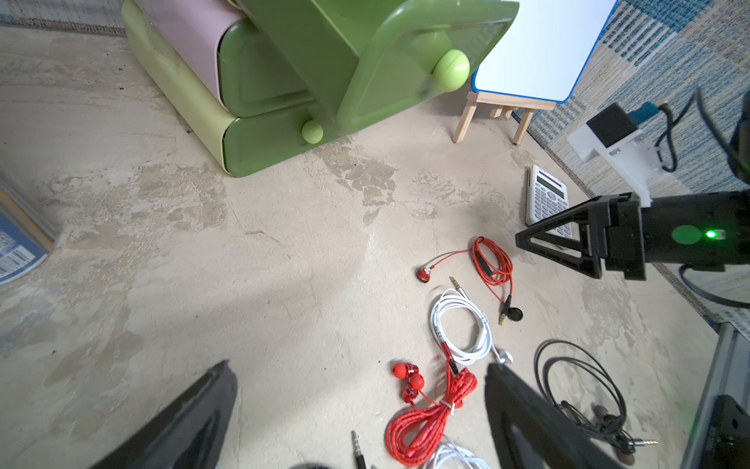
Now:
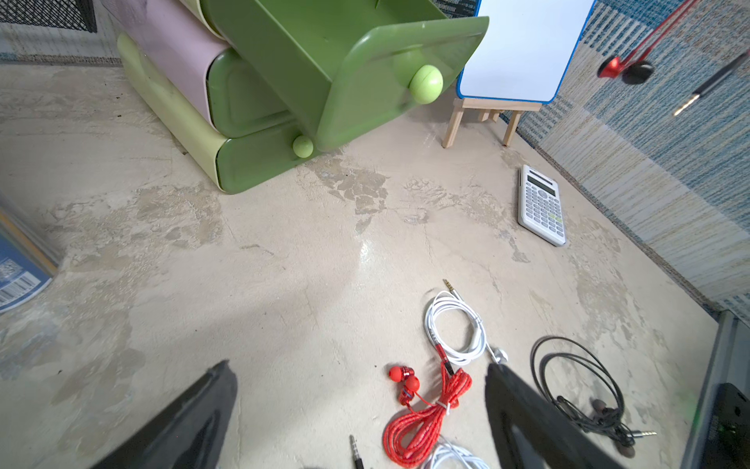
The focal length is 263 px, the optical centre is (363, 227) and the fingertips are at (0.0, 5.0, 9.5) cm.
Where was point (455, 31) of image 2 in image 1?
[487, 14]
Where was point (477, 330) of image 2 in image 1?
[483, 330]
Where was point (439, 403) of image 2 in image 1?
[443, 402]
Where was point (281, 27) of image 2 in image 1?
out of view
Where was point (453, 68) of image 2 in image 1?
[476, 57]
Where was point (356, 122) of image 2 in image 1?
[378, 105]
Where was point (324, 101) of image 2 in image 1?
[349, 78]
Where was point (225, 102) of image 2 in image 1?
[236, 78]
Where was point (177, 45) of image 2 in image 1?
[188, 15]
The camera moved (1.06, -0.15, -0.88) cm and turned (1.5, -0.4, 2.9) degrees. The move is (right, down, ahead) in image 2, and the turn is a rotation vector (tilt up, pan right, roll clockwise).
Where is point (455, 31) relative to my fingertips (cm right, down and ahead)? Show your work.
In image 1: (487, 14)
Lens distortion: small
Without the rotation = (487, 14) rotated by (-1.5, 0.4, -2.9) degrees = (476, 19)
Shift in x = 476 − 455 = 21 px
Pixels from centre = 476 − 363 = 113 px
Depth = (focal length × move right − pixels from centre × move ahead) / shift = (263 × 1.06 − 113 × (-0.88)) / 21 = (278.78 − (-99.44)) / 21 = 378.22 / 21 = 18.0 cm
Right of the camera ≈ 6.4 cm
Down from the camera ≈ -12.7 cm
Offset = (right, down, depth) − fingertips = (6.4, -12.7, 18.0) − (0.0, 5.0, 9.5) = (6.4, -17.7, 8.5) cm
Would the fingertips close on that exact spot? no
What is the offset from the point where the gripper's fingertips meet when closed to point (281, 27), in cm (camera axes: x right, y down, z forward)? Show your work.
In image 1: out of view, so can't triangulate
Estimated depth ≈ 13.3 cm
Right of the camera ≈ -4.1 cm
Down from the camera ≈ -9.5 cm
Offset = (right, down, depth) − fingertips = (-4.1, -9.5, 13.3) − (0.0, 5.0, 9.5) = (-4.1, -14.5, 3.8) cm
Would the fingertips close on that exact spot? no
